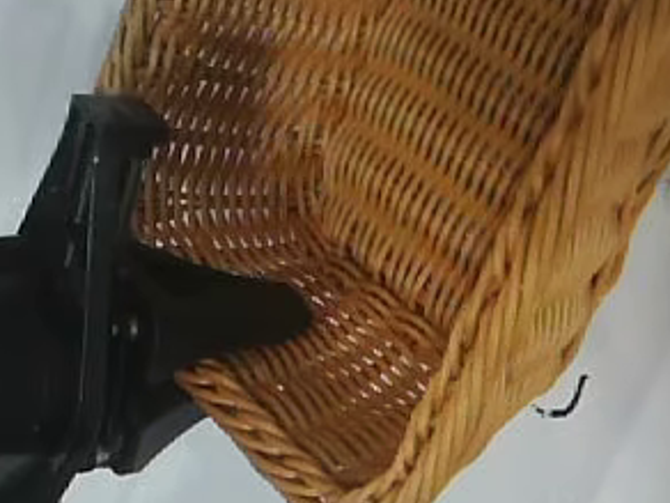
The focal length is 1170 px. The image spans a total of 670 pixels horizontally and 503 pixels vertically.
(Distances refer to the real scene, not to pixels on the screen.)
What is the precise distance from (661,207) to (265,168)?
0.151 meters

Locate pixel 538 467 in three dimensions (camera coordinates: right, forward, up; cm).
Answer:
(6.7, 37.8, -7.1)

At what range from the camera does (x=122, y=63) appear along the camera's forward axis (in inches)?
15.19

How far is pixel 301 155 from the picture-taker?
0.433m

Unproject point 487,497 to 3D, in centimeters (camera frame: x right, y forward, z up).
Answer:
(5.2, 39.4, -8.4)

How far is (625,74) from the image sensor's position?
0.832ft

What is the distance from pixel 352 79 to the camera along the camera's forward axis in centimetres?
42.4

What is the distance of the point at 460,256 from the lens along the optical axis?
0.390m

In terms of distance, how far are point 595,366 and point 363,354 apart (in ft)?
0.249

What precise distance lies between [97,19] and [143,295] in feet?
0.829

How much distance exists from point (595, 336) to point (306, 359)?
0.092 metres

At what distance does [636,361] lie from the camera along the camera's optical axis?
34.9 centimetres

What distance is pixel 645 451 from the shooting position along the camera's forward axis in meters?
0.347

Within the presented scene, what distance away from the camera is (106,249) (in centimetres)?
32.5

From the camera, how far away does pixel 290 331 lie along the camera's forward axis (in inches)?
14.96

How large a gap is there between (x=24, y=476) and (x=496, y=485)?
29.2 cm

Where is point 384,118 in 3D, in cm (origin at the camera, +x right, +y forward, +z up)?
(1.8, 41.6, 4.7)
